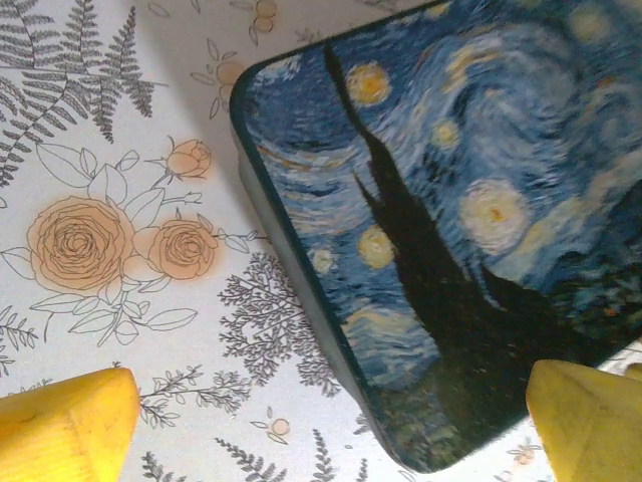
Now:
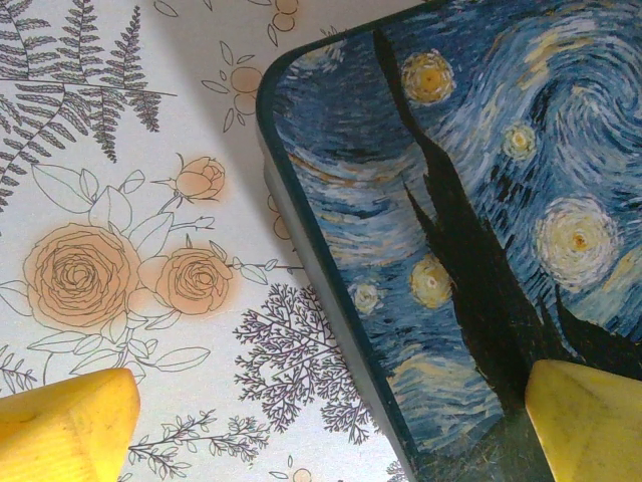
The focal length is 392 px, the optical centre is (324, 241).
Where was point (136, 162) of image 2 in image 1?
[132, 143]
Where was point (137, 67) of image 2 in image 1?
[133, 60]
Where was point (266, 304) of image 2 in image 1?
[247, 271]
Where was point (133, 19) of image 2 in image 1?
[130, 18]
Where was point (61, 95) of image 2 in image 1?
[64, 83]
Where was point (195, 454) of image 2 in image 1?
[183, 405]
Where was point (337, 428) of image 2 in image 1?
[312, 382]
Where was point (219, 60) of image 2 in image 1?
[206, 56]
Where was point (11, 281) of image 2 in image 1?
[15, 248]
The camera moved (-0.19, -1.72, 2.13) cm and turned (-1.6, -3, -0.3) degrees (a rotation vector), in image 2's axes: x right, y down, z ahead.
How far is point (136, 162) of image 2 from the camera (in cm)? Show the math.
In image 1: (132, 143)
Lens distortion: small
Corrected for the turn = (132, 143) rotated by (1.6, 3, 0.3) degrees = (156, 133)
Disparity in y = 133 - 162 = -29 px
Pixels from centre = 133 - 241 = -108 px
Depth = (focal length * move down - pixels from centre * move ahead) / disparity = (392 * (-1.72) - (-108) * 2.13) / (-29) = (-674.24 - (-230.04)) / (-29) = -444.2 / (-29) = 15.3 cm
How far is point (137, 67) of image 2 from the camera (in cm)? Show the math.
In image 1: (133, 60)
Lens distortion: small
Corrected for the turn = (133, 60) rotated by (1.6, 3, 0.3) degrees = (156, 50)
Disparity in x = 156 - 137 = 19 px
Pixels from centre = 156 - 324 = -168 px
Depth = (focal length * move right - pixels from centre * move ahead) / disparity = (392 * (-0.19) - (-168) * 2.13) / 19 = (-74.48 - (-357.84)) / 19 = 283.36 / 19 = 14.9 cm
